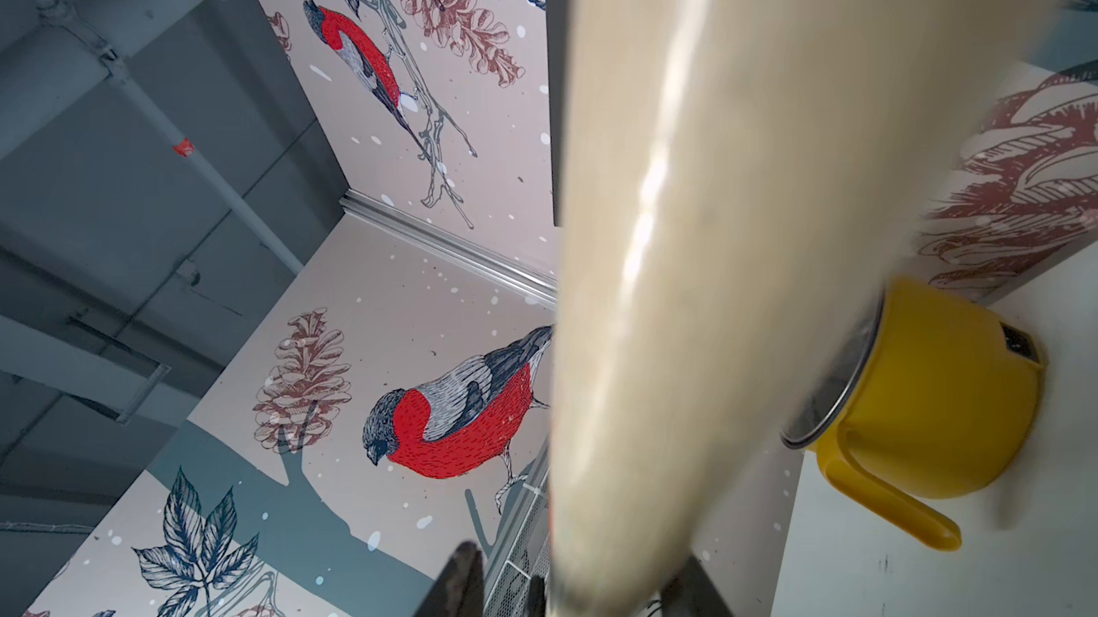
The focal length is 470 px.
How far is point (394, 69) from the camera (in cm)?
63.1
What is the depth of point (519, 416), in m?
0.792
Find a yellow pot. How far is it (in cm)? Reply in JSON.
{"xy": [916, 420], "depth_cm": 33.9}
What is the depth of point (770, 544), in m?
0.707
